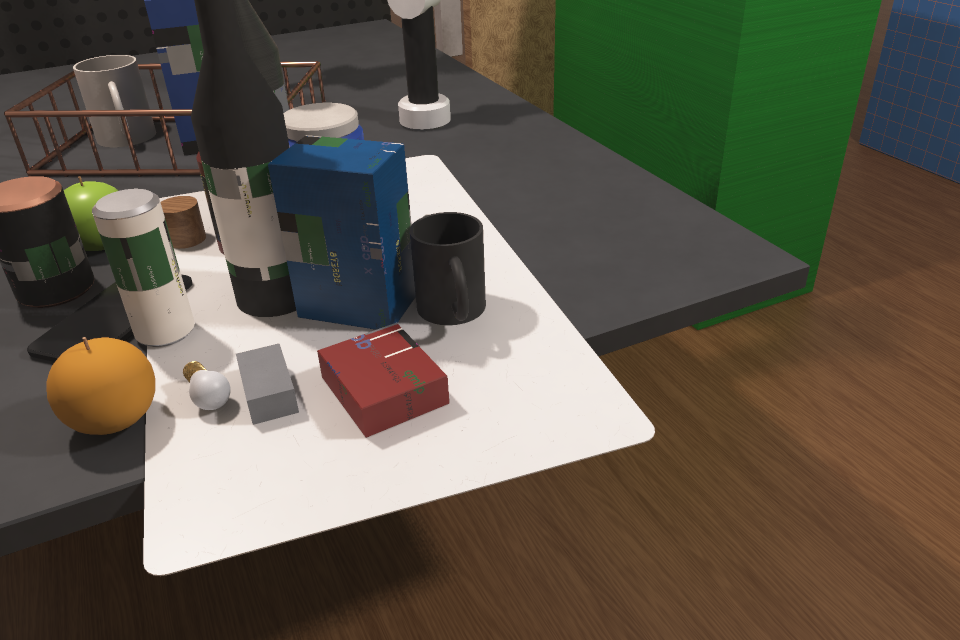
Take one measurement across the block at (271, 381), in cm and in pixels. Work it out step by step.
Actual size ≈ 3.6 cm
Edges: (244, 389), (290, 377)
Apparent size = sqrt((290 - 244)^2 + (389 - 377)^2) = 48 px
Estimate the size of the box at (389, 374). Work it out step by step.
Actual size ≈ 7.8 cm
Edges: (336, 396), (429, 358)
Apparent size = sqrt((429 - 336)^2 + (396 - 358)^2) = 100 px
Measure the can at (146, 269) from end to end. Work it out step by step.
Actual size ≈ 13.9 cm
Edges: (120, 191), (171, 343)
Apparent size = sqrt((171 - 120)^2 + (343 - 191)^2) = 160 px
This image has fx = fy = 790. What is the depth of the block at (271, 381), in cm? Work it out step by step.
Depth = focal length * actual size / apparent size = 790 * 3.6 / 48 = 59.2 cm
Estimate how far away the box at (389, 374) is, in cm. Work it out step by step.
Depth = focal length * actual size / apparent size = 790 * 7.8 / 100 = 61.6 cm
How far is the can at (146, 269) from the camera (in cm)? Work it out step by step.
Depth = focal length * actual size / apparent size = 790 * 13.9 / 160 = 68.6 cm
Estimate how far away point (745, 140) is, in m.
1.522
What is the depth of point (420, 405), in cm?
61.0
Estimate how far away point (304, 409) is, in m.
0.627
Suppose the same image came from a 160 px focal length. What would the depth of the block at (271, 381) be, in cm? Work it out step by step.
Depth = focal length * actual size / apparent size = 160 * 3.6 / 48 = 12.0 cm
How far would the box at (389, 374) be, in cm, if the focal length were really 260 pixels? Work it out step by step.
Depth = focal length * actual size / apparent size = 260 * 7.8 / 100 = 20.3 cm
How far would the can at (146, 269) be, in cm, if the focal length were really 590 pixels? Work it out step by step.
Depth = focal length * actual size / apparent size = 590 * 13.9 / 160 = 51.3 cm
